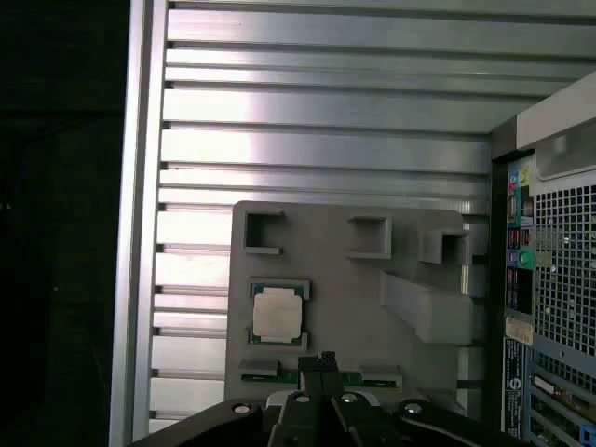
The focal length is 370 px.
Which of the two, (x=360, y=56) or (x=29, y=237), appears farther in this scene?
(x=29, y=237)

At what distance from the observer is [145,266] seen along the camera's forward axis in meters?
0.355

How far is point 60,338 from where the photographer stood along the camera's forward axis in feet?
3.928

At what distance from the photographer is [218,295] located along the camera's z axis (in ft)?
1.165

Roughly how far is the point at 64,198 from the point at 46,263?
219mm

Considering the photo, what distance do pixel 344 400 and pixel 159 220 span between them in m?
0.290

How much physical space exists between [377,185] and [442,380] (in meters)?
0.194

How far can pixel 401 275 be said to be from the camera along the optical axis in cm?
34.7

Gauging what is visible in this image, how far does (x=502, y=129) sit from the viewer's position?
1.057ft

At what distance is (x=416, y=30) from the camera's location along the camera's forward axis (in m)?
0.360

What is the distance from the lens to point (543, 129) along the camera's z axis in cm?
26.7

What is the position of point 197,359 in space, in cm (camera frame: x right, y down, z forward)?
(-9.4, 12.7, 35.2)

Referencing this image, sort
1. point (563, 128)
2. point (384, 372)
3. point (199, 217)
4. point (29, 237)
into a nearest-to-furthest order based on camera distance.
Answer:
point (563, 128) → point (384, 372) → point (199, 217) → point (29, 237)

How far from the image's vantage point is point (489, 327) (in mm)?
343

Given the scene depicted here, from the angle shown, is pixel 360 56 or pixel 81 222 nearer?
pixel 360 56

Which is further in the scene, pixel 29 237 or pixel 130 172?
pixel 29 237

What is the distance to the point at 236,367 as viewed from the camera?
1.130 ft

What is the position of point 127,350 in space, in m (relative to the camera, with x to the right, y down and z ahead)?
(-0.162, 0.118, 0.353)

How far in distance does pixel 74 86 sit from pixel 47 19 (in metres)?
0.240

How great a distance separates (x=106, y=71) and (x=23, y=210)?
0.533 meters

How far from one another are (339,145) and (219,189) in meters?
0.124

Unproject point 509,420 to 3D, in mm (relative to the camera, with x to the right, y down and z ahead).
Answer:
(195, 176, 333)

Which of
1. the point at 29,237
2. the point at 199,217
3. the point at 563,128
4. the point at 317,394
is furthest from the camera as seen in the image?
the point at 29,237
